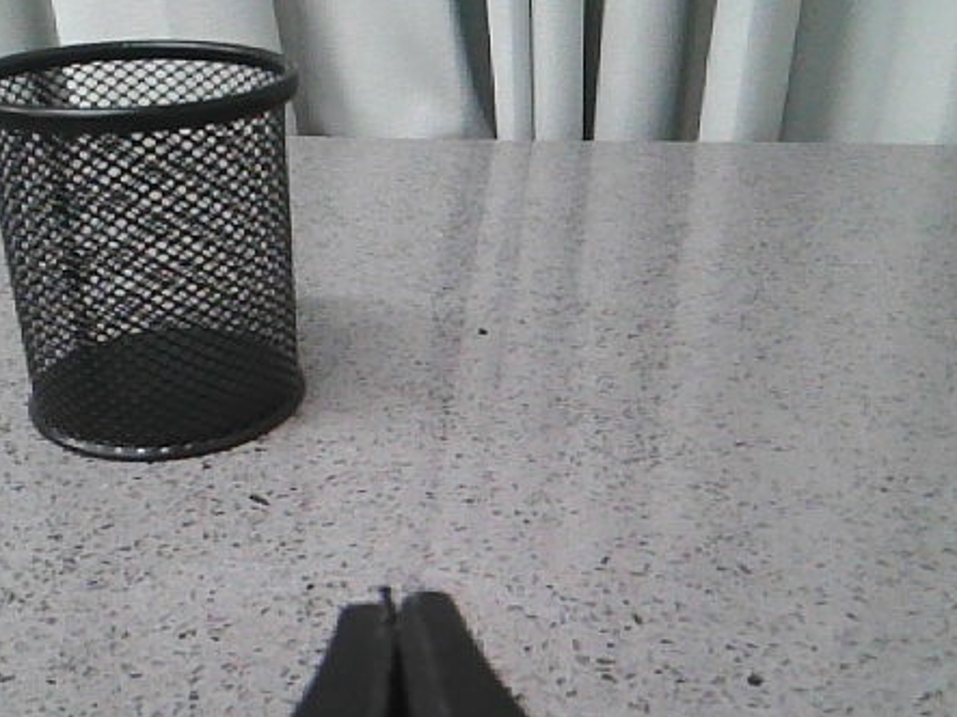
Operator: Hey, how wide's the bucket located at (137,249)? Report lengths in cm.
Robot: 7.5 cm
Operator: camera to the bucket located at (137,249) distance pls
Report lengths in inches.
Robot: Looks like 10.4 in.
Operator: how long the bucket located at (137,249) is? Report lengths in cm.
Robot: Best guess, 12.7 cm.
